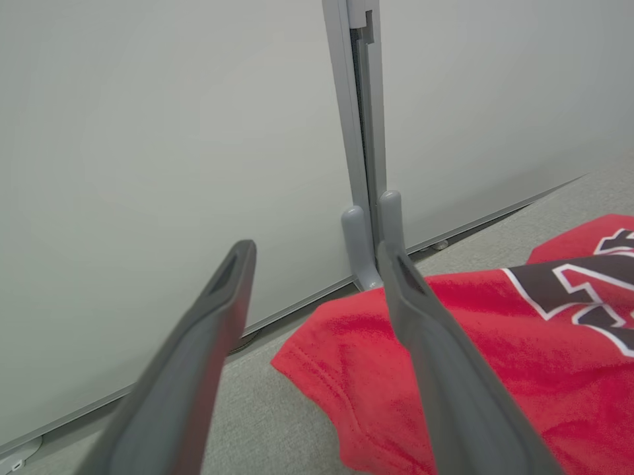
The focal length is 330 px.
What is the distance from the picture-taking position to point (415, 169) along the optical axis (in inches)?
20.04

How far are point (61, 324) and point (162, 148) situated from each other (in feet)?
0.989

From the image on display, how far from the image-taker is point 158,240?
0.428 m

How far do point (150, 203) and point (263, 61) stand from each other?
0.215m

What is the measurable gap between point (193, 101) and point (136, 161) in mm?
94

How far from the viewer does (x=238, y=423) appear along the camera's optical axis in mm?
225

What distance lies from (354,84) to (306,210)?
0.184 meters

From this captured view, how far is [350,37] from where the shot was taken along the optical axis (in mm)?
362

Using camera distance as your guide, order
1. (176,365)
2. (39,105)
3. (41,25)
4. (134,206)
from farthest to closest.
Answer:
(134,206) > (39,105) > (41,25) > (176,365)

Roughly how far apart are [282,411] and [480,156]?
19.95 inches

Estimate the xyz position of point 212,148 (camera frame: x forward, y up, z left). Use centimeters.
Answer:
(38.2, 10.5, 12.4)

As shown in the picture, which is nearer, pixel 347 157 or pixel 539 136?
pixel 347 157

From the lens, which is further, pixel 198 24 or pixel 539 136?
pixel 539 136

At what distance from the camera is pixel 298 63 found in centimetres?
35.8

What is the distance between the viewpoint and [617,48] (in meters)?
0.488

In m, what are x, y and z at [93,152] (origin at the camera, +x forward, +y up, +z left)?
(0.343, 0.091, 0.238)

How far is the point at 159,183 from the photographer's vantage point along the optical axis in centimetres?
38.5

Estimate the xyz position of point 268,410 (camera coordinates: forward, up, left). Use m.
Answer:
(0.225, -0.119, 0.033)

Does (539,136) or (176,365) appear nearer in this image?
(176,365)

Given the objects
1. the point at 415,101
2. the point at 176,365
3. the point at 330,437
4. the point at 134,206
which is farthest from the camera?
the point at 415,101

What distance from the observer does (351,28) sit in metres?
0.360

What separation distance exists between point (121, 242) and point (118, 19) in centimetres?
25.0

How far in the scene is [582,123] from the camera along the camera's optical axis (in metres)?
0.565
